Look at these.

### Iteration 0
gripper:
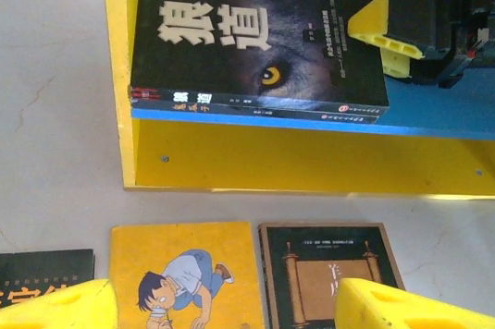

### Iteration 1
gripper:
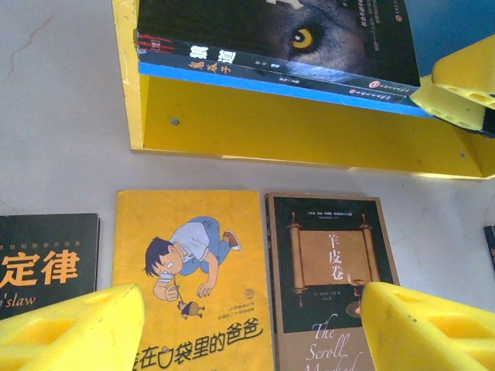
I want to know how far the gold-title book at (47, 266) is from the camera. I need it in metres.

0.252

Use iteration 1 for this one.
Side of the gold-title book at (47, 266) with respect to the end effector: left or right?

left

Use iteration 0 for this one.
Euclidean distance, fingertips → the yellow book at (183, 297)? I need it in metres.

0.266

